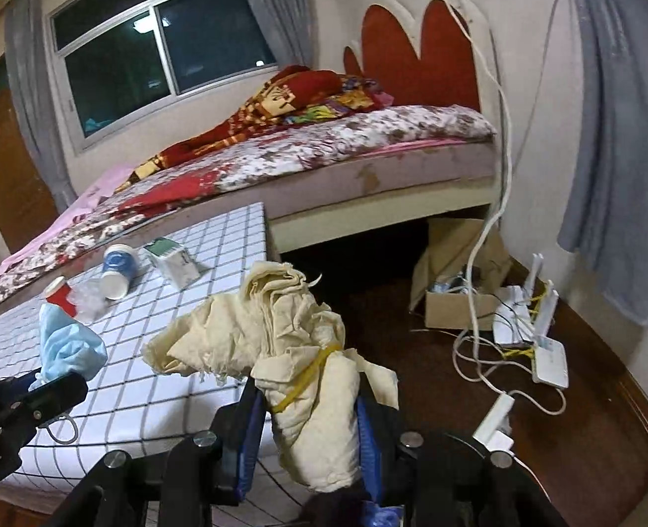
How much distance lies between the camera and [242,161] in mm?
719

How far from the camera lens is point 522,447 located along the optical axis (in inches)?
18.10

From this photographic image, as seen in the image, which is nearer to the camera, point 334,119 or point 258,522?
point 258,522

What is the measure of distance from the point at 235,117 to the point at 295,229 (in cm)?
123.1

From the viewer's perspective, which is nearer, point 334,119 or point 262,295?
point 262,295

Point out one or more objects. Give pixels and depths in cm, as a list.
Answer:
- bundled cream cloth [302,358]: 9.9 cm

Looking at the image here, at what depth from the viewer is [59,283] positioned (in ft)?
1.203

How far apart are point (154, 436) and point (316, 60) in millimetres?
2257

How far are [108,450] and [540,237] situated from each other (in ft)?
3.448

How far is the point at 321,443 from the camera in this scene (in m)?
0.087

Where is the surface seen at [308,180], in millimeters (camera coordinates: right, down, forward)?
(-35, -200, 718)

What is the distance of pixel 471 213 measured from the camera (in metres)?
0.929

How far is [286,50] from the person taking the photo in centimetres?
168.3

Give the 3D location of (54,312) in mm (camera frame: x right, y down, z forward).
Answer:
(-169, 25, 135)

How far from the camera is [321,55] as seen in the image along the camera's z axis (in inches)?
70.31

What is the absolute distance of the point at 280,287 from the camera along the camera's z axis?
0.389 ft

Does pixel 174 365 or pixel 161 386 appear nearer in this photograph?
pixel 174 365

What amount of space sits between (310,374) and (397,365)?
2.324ft
